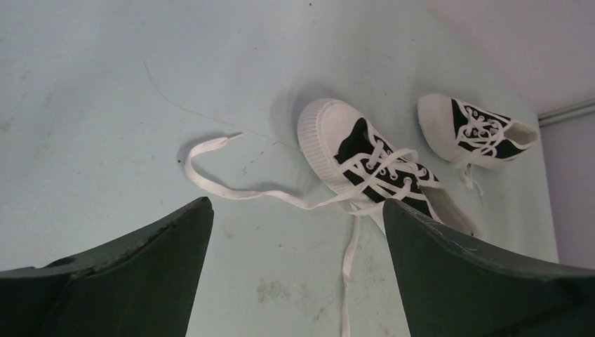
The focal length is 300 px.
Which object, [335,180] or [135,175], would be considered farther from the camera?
[335,180]

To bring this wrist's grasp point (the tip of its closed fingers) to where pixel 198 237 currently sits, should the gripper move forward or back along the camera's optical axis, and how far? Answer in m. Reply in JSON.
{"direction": "back", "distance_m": 0.019}

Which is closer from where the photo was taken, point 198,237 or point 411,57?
point 198,237

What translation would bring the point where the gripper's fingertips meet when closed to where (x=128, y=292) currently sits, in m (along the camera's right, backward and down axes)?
(-0.042, 0.072, 0.014)

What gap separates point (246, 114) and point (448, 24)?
51.8 cm

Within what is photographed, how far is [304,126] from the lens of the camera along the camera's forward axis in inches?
12.16

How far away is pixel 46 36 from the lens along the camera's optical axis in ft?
0.73

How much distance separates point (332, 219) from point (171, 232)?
0.25 meters

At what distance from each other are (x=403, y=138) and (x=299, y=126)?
200 millimetres

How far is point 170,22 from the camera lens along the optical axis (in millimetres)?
279

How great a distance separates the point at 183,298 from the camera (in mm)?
114

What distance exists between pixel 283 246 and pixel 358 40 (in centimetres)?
31.3

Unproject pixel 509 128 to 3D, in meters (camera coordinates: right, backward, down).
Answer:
(0.345, -0.491, -0.068)

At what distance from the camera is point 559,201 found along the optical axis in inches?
29.67

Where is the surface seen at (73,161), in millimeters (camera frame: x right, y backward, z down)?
(-163, -215, -5)

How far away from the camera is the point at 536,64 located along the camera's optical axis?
0.66m

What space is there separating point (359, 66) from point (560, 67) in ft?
1.82

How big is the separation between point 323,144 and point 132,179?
170 millimetres

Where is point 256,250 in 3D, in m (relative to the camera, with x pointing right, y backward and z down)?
(-0.040, -0.278, 0.075)

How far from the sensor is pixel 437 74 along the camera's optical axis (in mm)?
543

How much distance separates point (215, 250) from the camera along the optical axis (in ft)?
0.84

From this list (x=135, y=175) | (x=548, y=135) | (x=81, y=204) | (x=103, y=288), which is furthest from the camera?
(x=548, y=135)

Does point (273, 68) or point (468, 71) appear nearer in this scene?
point (273, 68)

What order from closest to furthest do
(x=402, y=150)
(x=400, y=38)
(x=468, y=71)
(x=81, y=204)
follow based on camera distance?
1. (x=81, y=204)
2. (x=402, y=150)
3. (x=400, y=38)
4. (x=468, y=71)

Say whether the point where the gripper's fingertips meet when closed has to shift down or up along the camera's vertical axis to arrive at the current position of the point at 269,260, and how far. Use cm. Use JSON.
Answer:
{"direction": "down", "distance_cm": 6.8}

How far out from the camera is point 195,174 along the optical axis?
259mm

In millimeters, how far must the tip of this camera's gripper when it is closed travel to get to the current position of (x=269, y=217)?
149
